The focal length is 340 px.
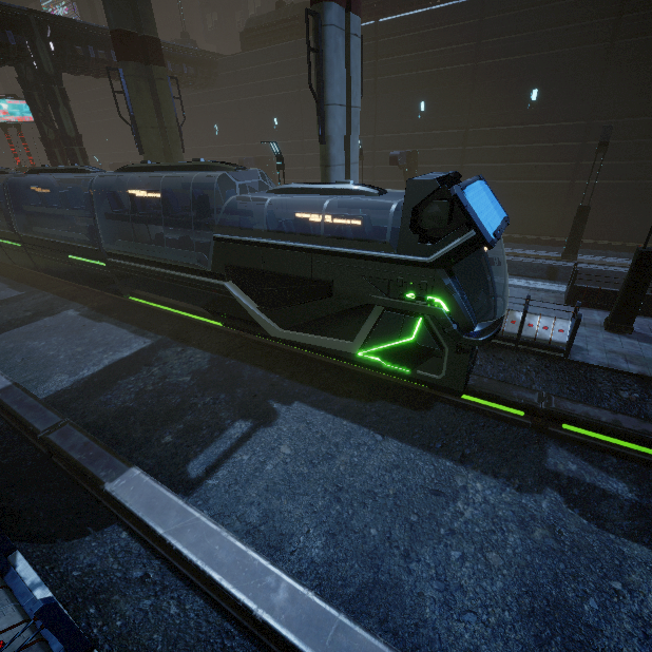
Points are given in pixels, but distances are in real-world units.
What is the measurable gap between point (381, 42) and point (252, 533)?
2612 cm

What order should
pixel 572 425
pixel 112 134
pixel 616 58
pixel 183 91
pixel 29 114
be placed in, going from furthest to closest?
pixel 112 134 > pixel 183 91 > pixel 29 114 > pixel 616 58 > pixel 572 425

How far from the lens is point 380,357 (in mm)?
9091

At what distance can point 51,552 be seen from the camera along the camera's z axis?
5.64m

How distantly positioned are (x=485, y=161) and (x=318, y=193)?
16939 mm

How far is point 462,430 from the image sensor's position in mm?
8531

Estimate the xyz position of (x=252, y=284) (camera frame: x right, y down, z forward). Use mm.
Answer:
(-2184, -1235, 9983)

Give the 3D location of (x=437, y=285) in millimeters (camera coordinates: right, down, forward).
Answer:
(2313, -847, 7084)

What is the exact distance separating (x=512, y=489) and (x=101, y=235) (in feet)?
52.8

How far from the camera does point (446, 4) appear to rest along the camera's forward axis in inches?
731

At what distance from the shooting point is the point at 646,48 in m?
15.7

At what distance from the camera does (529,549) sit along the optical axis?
6.01 metres

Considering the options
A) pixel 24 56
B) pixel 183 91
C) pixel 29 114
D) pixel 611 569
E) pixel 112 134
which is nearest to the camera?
pixel 611 569

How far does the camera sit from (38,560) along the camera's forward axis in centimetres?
529

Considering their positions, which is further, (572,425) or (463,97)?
(463,97)

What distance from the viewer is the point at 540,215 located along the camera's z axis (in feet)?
67.3

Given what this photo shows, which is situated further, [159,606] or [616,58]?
[616,58]

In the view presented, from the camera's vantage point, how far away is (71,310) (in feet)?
53.4

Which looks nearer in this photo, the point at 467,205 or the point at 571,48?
the point at 467,205

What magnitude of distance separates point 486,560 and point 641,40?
2282 centimetres

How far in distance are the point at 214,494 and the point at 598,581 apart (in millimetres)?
7065

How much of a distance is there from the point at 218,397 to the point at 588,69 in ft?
75.7

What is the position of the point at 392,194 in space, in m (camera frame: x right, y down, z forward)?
(4.79, -9.46, 24.47)
